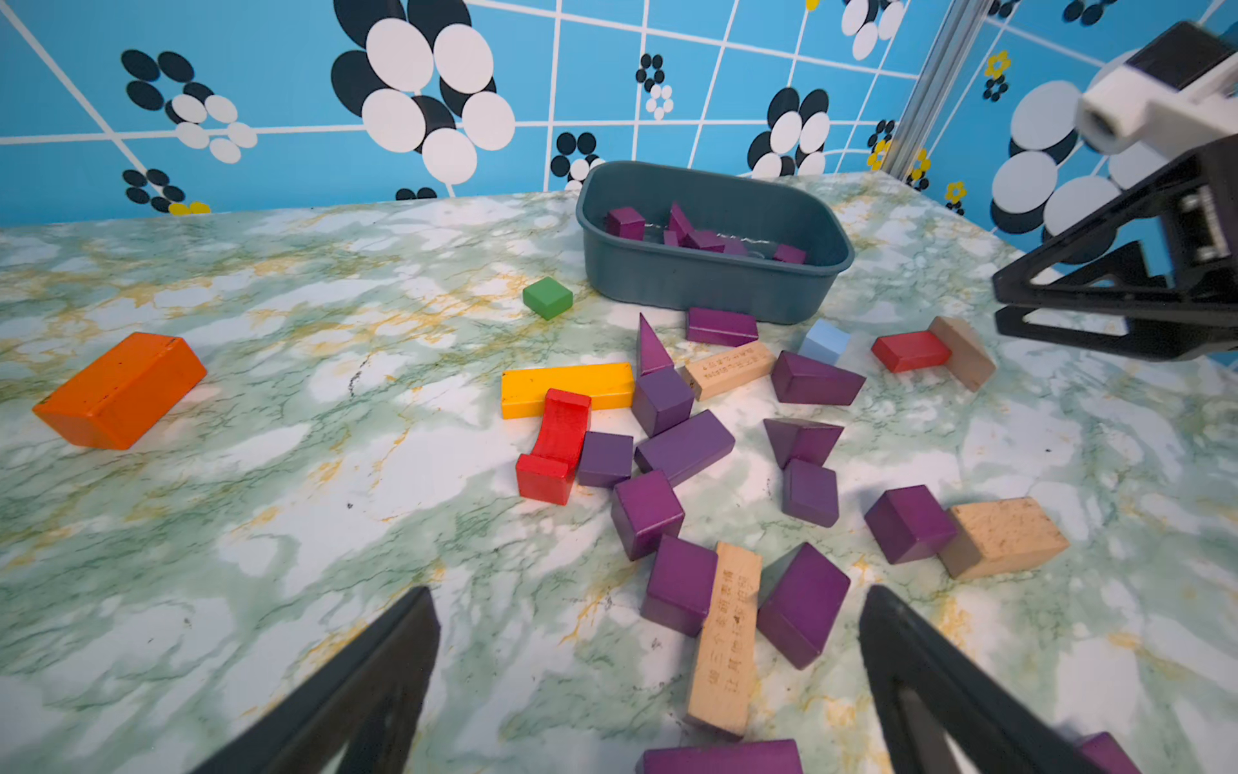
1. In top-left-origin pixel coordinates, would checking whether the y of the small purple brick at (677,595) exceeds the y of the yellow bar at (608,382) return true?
yes
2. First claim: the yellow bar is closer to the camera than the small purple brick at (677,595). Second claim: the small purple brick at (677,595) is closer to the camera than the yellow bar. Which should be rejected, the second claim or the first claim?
the first claim
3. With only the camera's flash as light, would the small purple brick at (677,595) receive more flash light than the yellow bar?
yes
